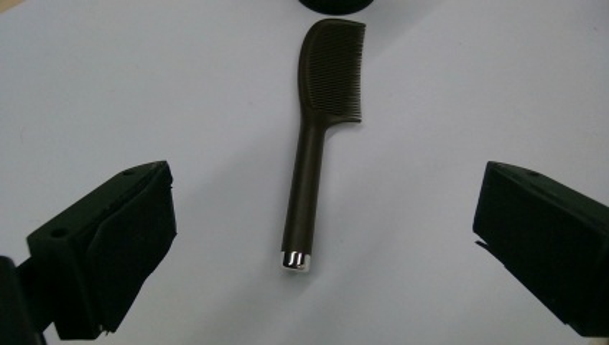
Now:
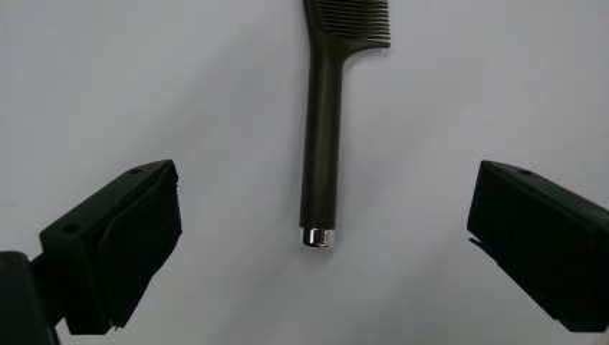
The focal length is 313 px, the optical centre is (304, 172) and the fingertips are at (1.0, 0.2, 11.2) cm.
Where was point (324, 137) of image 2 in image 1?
[307, 180]
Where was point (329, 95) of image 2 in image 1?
[313, 150]
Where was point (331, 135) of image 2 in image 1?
[312, 179]
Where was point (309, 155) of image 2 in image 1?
[294, 193]
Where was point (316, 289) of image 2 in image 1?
[293, 315]
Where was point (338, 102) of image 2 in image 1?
[319, 157]
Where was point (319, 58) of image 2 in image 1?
[307, 124]
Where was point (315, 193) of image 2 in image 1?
[296, 221]
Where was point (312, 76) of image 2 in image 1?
[300, 137]
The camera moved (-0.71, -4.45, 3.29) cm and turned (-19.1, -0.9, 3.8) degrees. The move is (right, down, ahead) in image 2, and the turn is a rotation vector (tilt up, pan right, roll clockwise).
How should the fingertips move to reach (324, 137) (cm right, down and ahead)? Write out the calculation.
Same point in image 1: (307, 180)
Lens distortion: small
Corrected for the turn = (307, 180) rotated by (19.1, 0.9, -3.8) degrees = (309, 72)
Disparity in y = 72 - 137 = -65 px
Pixels from centre = 72 - 172 = -100 px
Depth = (focal length * move down - pixels from centre * move ahead) / disparity = (313 * (-4.45) - (-100) * 3.29) / (-65) = (-1392.85 - (-329)) / (-65) = -1063.85 / (-65) = 16.4 cm
Right of the camera = (x - centre x) * depth / focal length = (324 - 304) * 16.4 / 313 = 1.0 cm
Down from the camera = (y - centre y) * depth / focal length = (137 - 172) * 16.4 / 313 = -1.8 cm
From the fingertips = (right, down, depth) - fingertips = (1.0, -1.8, 16.4) - (1.0, 0.2, 11.2) = (0.0, -2.0, 5.2) cm
Is that point where the fingertips would close? no
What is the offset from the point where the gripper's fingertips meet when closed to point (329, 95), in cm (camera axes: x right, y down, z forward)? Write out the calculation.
Same point in image 1: (313, 150)
Lens distortion: small
Corrected for the turn = (313, 150) rotated by (19.1, 0.9, -3.8) degrees = (314, 38)
Disparity in y = 38 - 95 = -57 px
Pixels from centre = 38 - 172 = -134 px
Depth = (focal length * move down - pixels from centre * move ahead) / disparity = (313 * (-4.45) - (-134) * 3.29) / (-57) = (-1392.85 - (-440.86)) / (-57) = -951.99 / (-57) = 16.7 cm
Right of the camera = (x - centre x) * depth / focal length = (329 - 304) * 16.7 / 313 = 1.3 cm
Down from the camera = (y - centre y) * depth / focal length = (95 - 172) * 16.7 / 313 = -4.1 cm
From the fingertips = (right, down, depth) - fingertips = (1.3, -4.1, 16.7) - (1.0, 0.2, 11.2) = (0.3, -4.3, 5.5) cm
Is that point where the fingertips would close? no
